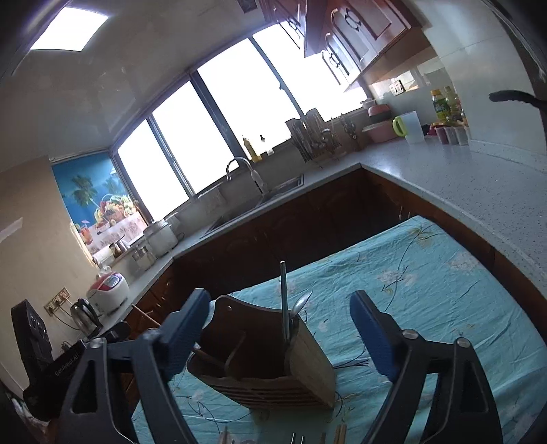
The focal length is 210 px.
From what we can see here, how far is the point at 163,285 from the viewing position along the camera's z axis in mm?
1249

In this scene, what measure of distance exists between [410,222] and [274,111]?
1589 millimetres

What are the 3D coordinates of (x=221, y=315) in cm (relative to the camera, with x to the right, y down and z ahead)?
(-6.6, 9.5, 22.9)

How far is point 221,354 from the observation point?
235 millimetres

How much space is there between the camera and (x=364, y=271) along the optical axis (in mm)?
401

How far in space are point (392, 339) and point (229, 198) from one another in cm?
178.5

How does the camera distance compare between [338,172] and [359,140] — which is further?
[359,140]

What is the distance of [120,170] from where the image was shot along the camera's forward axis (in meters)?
1.886

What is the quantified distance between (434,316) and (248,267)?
1.239 m

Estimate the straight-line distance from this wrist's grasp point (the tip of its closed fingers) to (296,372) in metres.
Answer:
0.096

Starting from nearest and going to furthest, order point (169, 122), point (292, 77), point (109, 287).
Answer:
point (109, 287)
point (292, 77)
point (169, 122)

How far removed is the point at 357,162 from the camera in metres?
1.041

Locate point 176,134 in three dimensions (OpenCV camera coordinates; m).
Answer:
(-1.017, -1.000, 1.766)

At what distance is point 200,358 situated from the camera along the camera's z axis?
8.73 inches

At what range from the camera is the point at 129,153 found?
6.085ft

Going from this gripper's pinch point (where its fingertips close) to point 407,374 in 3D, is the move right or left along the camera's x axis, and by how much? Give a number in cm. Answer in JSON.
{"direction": "right", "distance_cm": 4.3}

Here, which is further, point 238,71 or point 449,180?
point 238,71

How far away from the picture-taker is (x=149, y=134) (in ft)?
5.774

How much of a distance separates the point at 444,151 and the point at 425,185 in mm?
329

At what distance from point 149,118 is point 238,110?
3.335ft

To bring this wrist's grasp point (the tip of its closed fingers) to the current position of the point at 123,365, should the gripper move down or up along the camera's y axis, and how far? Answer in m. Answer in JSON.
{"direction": "down", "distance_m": 0.018}

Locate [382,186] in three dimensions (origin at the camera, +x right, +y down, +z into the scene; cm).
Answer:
(46.6, -21.3, 84.3)

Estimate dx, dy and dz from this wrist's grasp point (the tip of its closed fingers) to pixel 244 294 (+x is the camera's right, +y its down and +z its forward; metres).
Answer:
(-0.094, 0.129, 0.434)

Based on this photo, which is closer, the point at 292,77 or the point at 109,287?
the point at 109,287

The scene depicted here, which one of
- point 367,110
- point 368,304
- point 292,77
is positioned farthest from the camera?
point 292,77

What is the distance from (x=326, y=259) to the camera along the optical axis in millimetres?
513

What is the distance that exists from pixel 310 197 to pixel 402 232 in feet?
2.477
